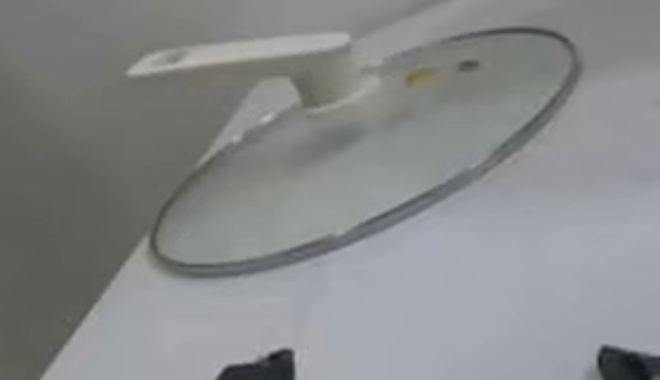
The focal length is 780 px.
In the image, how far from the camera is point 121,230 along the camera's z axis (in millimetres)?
959

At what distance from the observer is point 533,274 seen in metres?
0.284

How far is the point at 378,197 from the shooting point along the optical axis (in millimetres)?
398

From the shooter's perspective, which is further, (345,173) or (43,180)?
(43,180)

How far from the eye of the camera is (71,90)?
0.885 m

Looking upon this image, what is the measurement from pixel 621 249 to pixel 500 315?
0.164ft

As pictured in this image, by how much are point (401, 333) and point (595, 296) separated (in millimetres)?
74

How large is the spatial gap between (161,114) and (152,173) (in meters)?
0.075

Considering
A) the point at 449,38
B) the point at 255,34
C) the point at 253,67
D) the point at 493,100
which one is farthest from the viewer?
the point at 255,34

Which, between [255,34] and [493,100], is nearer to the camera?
[493,100]

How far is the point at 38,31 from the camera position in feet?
2.816

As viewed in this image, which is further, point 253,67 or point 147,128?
point 147,128

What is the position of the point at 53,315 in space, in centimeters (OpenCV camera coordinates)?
(-35.3, 16.1, 103.8)

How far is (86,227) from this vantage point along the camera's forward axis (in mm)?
965

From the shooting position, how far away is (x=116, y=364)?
1.244 ft

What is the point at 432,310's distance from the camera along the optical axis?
29.6cm

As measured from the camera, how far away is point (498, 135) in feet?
1.308

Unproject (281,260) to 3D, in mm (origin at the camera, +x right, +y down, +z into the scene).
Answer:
(-23, 35, 394)

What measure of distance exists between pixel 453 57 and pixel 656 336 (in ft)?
1.030

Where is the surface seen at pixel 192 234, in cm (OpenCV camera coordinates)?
(-8.1, 2.7, 47.5)

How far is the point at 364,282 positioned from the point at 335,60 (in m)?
0.186

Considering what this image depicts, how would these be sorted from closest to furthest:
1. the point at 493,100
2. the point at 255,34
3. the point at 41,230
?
1. the point at 493,100
2. the point at 255,34
3. the point at 41,230

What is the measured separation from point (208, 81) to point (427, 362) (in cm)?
28.0
